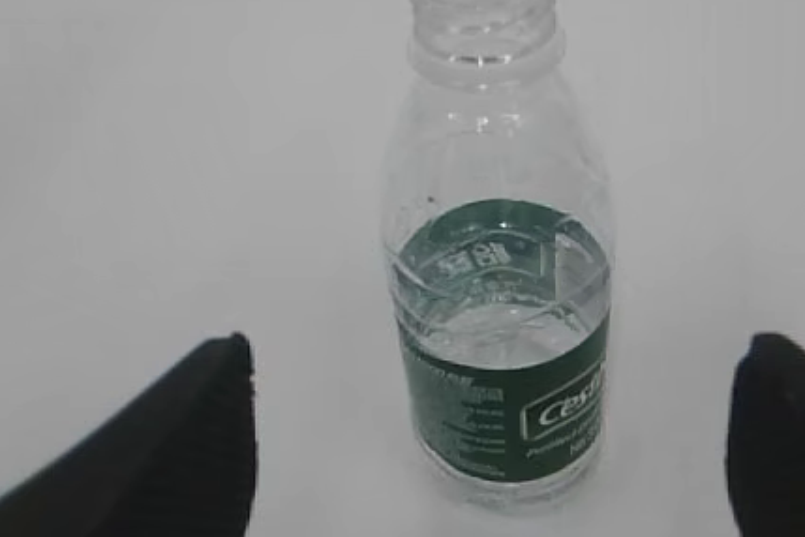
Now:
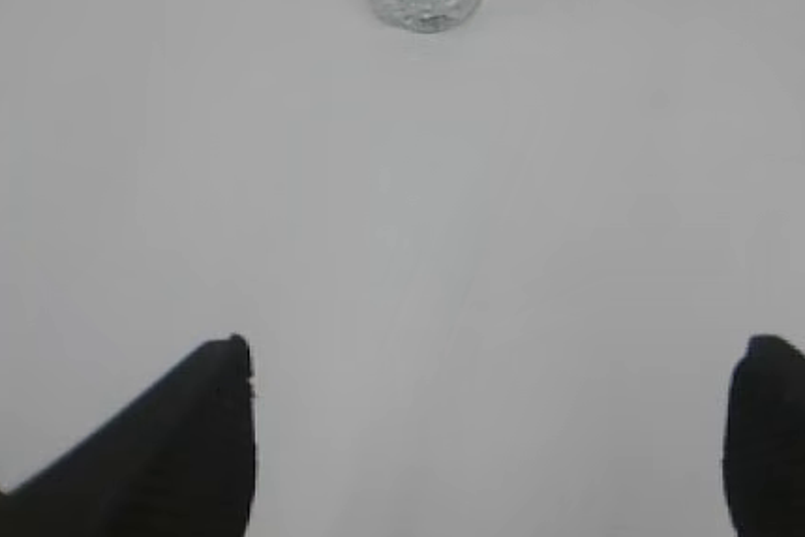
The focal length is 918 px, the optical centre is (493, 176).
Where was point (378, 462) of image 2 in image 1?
out of view
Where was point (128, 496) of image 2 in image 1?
on the gripper
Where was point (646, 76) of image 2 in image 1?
out of view
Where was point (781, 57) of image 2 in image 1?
out of view
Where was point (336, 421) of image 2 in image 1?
out of view
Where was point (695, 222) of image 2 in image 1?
out of view
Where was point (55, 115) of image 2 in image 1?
out of view
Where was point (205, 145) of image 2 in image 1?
out of view
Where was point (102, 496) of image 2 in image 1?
on the gripper
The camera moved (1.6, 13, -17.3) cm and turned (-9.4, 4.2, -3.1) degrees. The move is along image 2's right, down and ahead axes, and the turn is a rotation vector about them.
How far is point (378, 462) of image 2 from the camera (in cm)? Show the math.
Same point in image 1: out of view, so can't triangulate
Depth by eye ≈ 33.7 cm
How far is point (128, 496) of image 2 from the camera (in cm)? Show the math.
Same point in image 1: it moves with the camera, so can't triangulate
Depth by eye ≈ 8.1 cm
